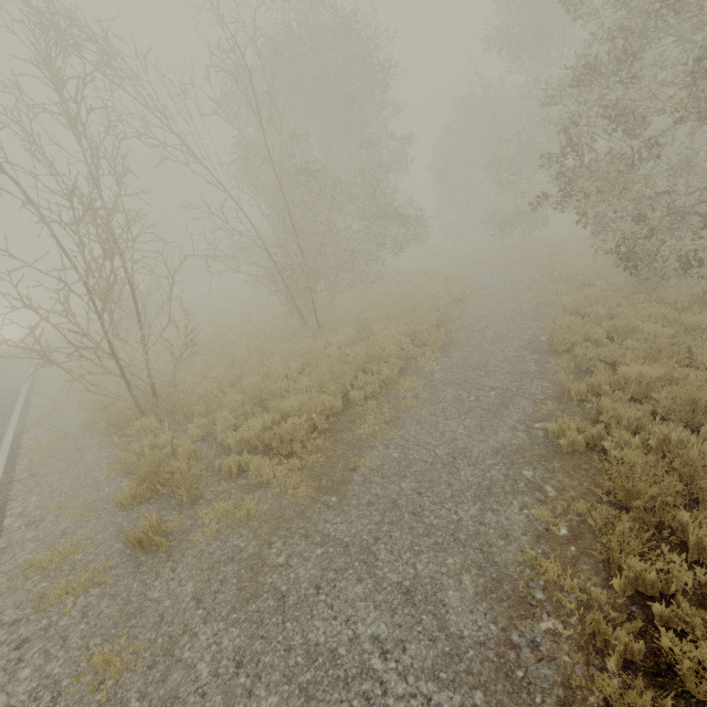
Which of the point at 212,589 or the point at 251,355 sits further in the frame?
the point at 251,355

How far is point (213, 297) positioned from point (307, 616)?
2742 cm

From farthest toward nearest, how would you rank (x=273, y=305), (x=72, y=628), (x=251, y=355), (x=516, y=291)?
(x=273, y=305)
(x=516, y=291)
(x=251, y=355)
(x=72, y=628)

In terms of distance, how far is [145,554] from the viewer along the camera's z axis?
16.2 ft

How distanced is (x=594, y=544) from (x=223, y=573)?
177 inches

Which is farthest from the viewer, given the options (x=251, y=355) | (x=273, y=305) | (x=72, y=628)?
(x=273, y=305)

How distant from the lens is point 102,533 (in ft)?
18.0

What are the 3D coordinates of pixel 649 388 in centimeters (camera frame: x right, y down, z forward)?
(538, 63, 643)

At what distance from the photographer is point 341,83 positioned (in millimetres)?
17266

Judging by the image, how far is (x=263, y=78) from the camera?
1842 cm

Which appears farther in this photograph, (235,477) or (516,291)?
(516,291)

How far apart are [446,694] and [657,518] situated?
3097mm

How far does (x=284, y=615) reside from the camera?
380 cm

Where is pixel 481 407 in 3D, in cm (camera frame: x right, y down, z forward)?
(263, 111, 729)

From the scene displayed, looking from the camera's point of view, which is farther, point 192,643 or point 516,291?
point 516,291

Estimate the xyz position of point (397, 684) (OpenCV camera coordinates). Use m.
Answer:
(0.38, 2.90, 3.09)

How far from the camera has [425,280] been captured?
18344 mm

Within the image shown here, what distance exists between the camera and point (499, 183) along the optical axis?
808 inches

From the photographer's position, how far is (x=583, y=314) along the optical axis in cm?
1106

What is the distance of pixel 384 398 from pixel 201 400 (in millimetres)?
4817

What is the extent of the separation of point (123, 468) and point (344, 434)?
14.1 ft

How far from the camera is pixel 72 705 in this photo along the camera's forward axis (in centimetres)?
336
